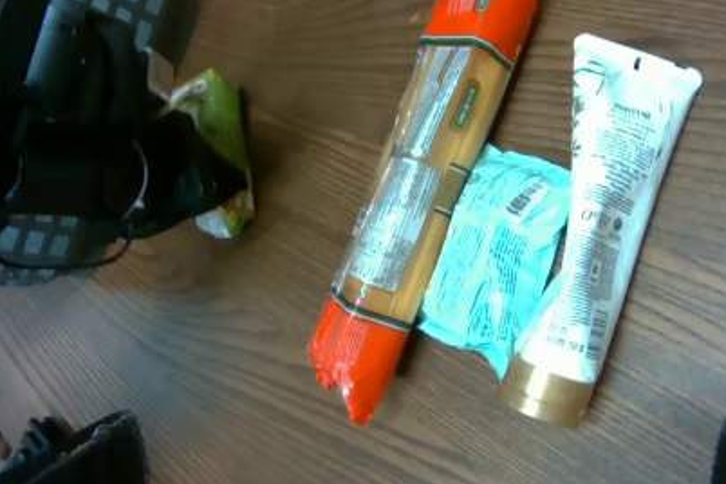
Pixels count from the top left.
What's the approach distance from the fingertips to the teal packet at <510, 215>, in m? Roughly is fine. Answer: I'd say 0.25 metres.
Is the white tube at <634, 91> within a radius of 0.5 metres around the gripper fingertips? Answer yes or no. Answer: Yes.
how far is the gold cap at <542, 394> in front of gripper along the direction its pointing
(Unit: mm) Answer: Estimated 169 millimetres.
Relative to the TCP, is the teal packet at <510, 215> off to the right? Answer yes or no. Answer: Yes.
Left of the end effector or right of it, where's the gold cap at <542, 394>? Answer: Looks like right.
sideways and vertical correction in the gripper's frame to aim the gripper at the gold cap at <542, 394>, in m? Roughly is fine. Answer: In the tool frame, pointing the fingers straight at the gold cap at <542, 394> calls for a shift of 0.06 metres to the right and 0.13 metres down.
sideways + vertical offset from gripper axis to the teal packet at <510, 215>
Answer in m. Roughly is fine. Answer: Move 0.05 metres to the right and 0.07 metres down.
